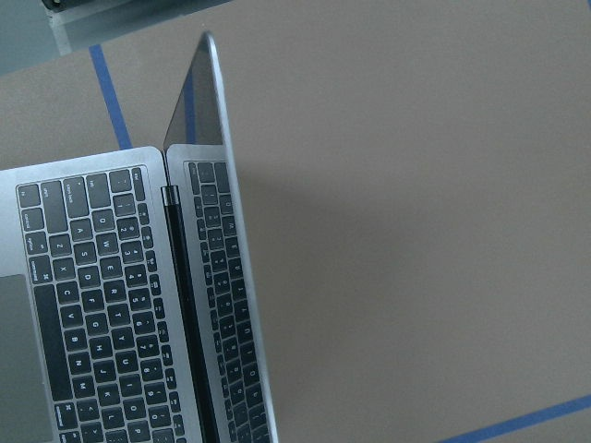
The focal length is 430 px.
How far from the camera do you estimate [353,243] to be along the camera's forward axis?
1.148ft

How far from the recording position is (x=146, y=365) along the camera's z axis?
0.343 metres

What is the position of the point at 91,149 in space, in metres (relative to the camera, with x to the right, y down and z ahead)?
(-0.167, -0.060, 0.351)

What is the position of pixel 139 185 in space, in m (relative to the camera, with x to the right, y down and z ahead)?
(-0.124, -0.030, 0.341)

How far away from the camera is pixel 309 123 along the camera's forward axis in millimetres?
348

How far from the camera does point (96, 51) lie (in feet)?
1.144

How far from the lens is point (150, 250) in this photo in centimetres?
34.3

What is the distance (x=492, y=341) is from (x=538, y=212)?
0.112 m

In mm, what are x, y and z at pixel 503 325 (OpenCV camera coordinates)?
(170, 83, 349)

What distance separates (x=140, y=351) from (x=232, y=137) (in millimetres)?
187

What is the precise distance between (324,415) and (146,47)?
13.20 inches

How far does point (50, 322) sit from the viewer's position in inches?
13.50

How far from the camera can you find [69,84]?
13.77 inches

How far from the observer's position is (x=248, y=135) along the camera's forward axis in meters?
0.349

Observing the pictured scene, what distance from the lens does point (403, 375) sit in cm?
35.2

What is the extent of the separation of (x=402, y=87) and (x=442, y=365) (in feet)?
0.751

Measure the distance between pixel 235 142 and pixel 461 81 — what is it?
189 millimetres

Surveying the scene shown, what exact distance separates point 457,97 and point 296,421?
295mm
